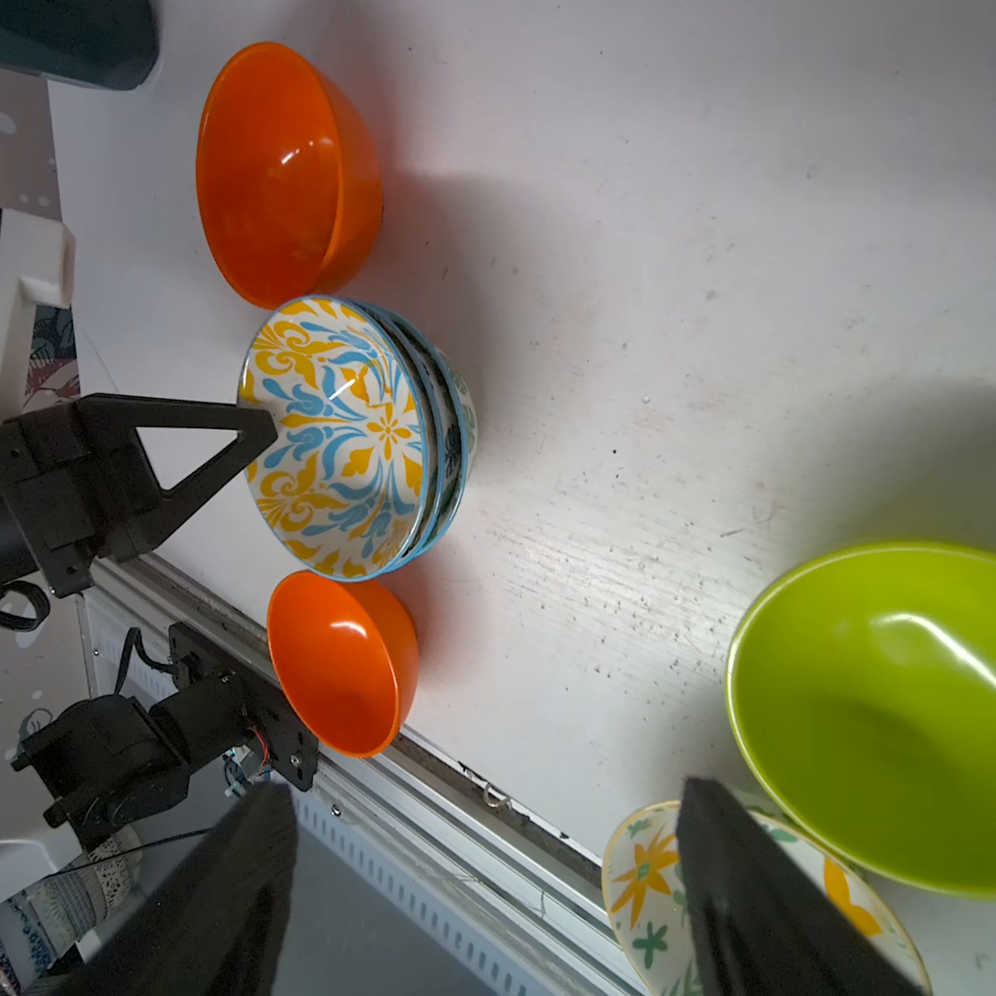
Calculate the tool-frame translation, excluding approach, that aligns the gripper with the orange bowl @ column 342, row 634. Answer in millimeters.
Move the gripper 97 millimeters left and 157 millimeters down.
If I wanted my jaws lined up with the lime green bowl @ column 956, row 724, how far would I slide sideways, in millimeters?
From here, 171 millimeters right.
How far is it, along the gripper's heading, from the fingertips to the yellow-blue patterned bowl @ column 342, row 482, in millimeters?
201 millimeters.
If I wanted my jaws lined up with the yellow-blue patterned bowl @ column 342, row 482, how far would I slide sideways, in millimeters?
About 76 millimeters left.
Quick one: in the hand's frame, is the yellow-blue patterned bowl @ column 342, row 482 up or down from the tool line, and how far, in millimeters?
Move the gripper 38 millimeters down.
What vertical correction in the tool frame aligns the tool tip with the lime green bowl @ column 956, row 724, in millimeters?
The gripper should go 73 millimeters down.
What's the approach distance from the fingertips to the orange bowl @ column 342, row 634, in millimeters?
231 millimeters along the approach axis.
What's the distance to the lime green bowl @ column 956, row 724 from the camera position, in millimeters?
It's roughly 203 millimeters from the lens.
